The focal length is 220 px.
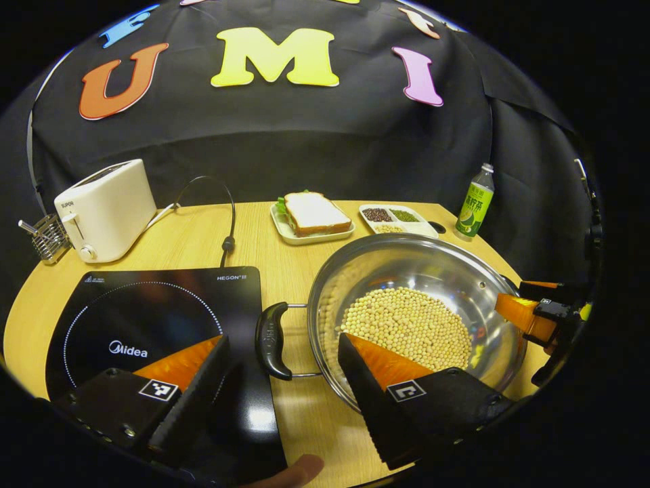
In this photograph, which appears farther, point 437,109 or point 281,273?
point 437,109

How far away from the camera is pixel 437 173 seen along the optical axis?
27.07 inches

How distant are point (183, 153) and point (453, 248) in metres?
0.65

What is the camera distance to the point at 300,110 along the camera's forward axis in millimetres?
465

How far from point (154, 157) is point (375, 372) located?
0.69 m

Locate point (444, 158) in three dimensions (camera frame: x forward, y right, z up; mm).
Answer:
(652, 455, 351)

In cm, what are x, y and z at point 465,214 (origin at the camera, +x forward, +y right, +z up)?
(41.2, 32.2, 7.5)

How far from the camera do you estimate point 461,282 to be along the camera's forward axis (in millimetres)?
260

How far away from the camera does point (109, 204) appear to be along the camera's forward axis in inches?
8.68

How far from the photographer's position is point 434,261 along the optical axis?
276 mm

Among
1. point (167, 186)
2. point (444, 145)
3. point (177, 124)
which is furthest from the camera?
point (444, 145)

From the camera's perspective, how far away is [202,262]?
299 millimetres

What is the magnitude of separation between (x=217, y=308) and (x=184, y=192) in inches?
19.91

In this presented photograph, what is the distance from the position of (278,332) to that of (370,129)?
0.62 m

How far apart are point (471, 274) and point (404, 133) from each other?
54.1 centimetres

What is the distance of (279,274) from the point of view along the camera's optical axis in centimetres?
30.1

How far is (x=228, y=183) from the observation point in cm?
54.1

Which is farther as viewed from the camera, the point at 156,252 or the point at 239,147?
the point at 239,147

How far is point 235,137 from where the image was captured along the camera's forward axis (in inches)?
18.46

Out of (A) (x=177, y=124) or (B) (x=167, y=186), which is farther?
(B) (x=167, y=186)

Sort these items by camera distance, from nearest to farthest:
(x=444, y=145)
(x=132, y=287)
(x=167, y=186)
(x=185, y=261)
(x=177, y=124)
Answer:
1. (x=132, y=287)
2. (x=185, y=261)
3. (x=177, y=124)
4. (x=167, y=186)
5. (x=444, y=145)

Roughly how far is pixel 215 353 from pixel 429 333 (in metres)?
0.23

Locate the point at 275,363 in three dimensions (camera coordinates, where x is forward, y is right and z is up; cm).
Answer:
(11.9, -2.9, -8.9)
